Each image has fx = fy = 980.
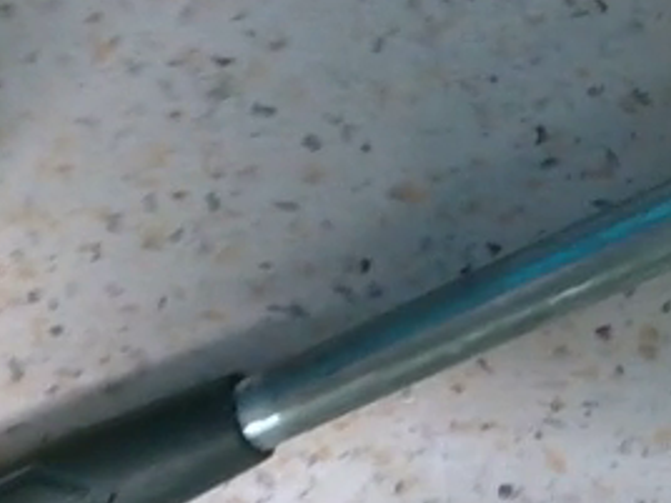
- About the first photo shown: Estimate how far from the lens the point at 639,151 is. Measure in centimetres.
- 11.9cm
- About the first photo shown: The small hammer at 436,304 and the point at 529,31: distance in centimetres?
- 3.6cm
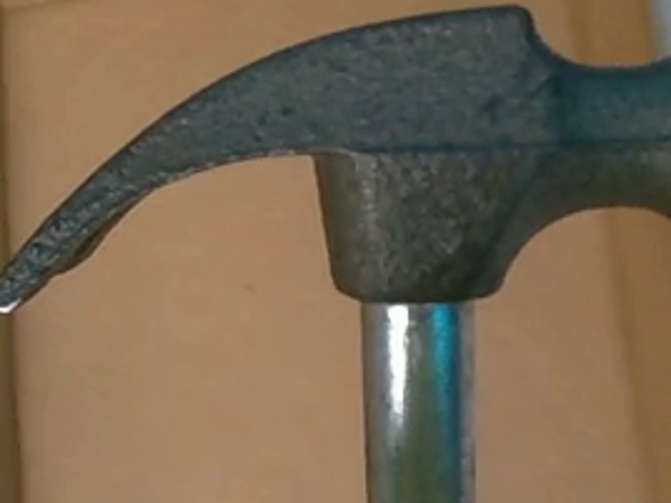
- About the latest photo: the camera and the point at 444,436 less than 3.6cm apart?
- No
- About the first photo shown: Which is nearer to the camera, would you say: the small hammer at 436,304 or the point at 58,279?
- The small hammer at 436,304
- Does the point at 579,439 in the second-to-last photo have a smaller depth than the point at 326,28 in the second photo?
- Yes
